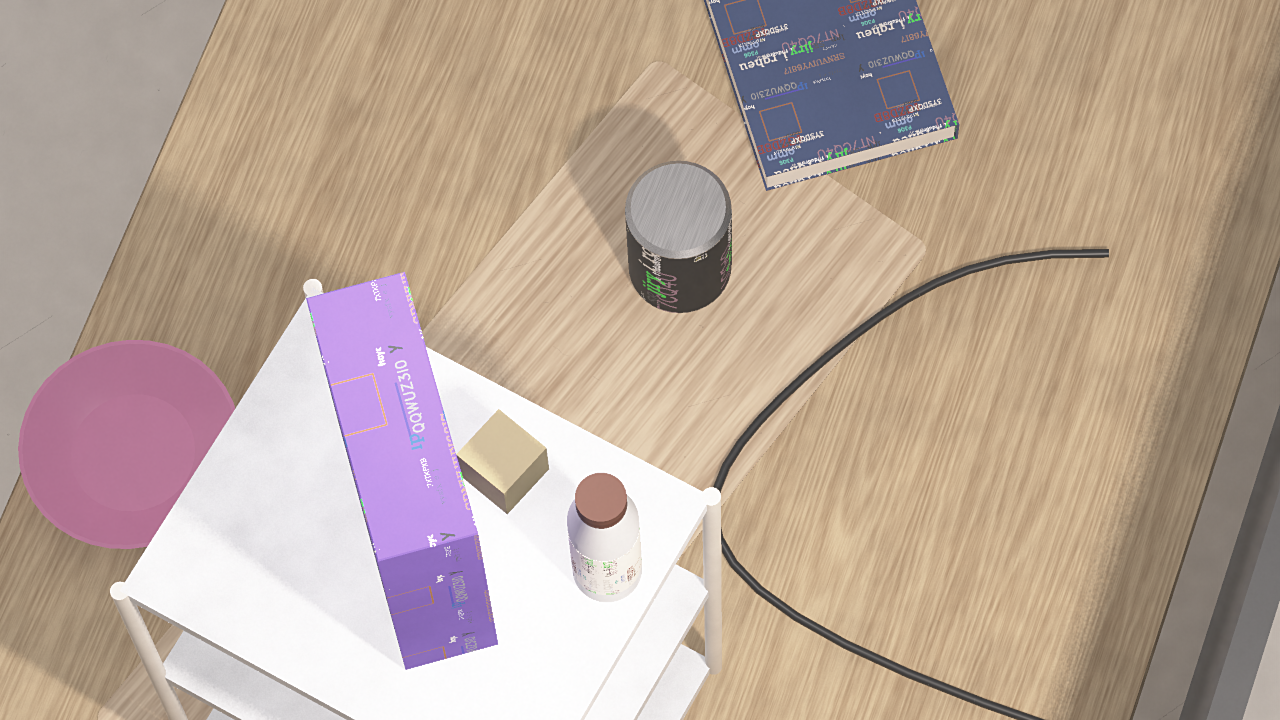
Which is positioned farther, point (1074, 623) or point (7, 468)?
point (7, 468)

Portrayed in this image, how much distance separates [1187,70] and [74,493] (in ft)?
2.827

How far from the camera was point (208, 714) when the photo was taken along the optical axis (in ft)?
9.184

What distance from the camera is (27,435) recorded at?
2.855 meters

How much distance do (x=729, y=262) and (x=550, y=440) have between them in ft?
1.390

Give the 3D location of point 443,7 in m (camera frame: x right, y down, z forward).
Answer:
(-0.145, -0.260, 2.993)

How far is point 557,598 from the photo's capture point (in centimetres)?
245.0

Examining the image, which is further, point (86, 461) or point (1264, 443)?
point (1264, 443)

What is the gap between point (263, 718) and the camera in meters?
2.605

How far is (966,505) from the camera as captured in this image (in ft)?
9.330

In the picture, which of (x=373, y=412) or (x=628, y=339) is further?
(x=628, y=339)

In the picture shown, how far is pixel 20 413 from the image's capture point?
373.8 cm

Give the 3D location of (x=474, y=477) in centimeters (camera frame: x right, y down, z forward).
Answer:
(-10.0, 7.1, 245.5)

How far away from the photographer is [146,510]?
2.850 meters

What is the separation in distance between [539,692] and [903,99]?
68.0 cm

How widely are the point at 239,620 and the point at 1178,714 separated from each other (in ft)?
4.518

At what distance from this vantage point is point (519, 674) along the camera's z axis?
2433 millimetres
